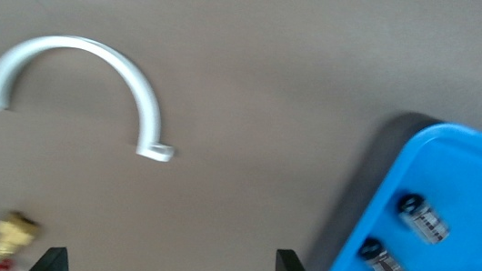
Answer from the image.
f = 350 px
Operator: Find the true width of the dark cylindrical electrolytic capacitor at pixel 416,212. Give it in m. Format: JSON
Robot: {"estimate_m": 0.027}
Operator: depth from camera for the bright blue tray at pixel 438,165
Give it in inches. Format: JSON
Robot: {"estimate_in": 14.0}
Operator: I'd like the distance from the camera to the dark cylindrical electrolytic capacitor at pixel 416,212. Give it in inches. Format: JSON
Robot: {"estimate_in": 13.5}
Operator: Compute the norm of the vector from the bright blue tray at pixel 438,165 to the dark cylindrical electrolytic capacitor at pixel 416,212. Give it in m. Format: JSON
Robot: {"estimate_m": 0.057}
